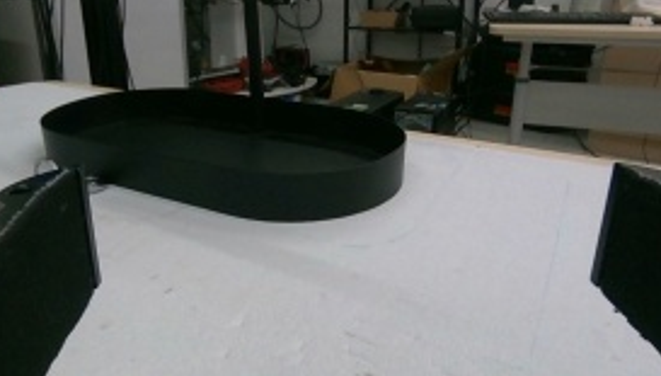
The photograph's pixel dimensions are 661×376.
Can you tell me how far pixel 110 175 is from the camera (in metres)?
0.346

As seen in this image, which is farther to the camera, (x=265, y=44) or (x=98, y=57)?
(x=265, y=44)

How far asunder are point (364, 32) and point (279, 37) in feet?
1.969

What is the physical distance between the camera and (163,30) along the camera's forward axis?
8.142 ft

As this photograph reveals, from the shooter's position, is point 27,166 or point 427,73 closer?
point 27,166

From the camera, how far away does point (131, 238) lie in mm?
280

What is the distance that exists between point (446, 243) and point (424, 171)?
0.109 metres

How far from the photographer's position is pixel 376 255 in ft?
0.884

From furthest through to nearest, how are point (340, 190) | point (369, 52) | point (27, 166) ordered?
point (369, 52) → point (27, 166) → point (340, 190)

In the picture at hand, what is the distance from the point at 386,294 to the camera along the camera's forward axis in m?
0.238

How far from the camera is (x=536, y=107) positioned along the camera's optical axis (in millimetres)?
1815

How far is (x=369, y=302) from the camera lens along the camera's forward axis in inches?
9.16

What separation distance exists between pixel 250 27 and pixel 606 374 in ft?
1.114

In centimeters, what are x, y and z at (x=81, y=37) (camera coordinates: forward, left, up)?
(155.2, 77.4, 46.5)

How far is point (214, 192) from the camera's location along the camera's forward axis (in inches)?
12.13

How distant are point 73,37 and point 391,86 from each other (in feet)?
4.951

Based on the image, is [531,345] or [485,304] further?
[485,304]

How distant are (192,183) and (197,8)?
9.726 feet

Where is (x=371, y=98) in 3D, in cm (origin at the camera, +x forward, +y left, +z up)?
(185.6, -14.0, 31.6)

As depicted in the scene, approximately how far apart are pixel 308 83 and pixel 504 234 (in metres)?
2.934

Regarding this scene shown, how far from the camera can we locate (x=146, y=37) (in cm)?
241.1

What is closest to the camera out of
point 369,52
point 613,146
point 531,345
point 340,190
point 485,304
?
point 531,345

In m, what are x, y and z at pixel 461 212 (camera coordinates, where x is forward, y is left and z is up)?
(0.318, -0.076, -0.014)
